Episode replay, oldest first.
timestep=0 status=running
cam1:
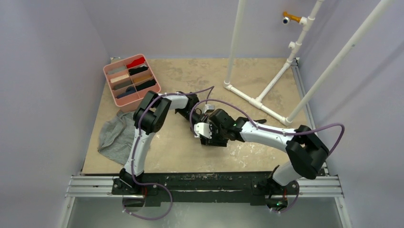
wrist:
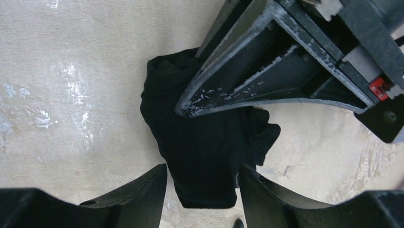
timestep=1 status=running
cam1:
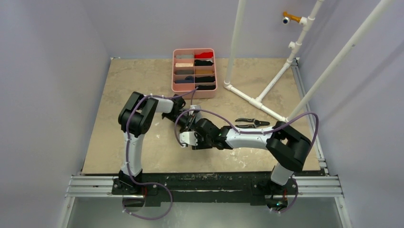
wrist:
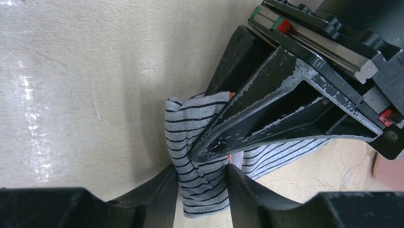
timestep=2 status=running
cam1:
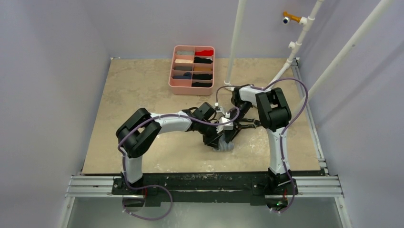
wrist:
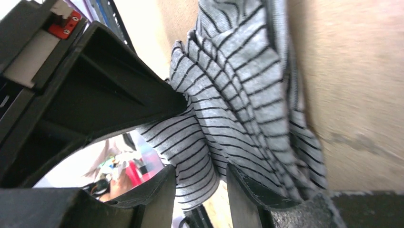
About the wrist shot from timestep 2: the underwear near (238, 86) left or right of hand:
Right
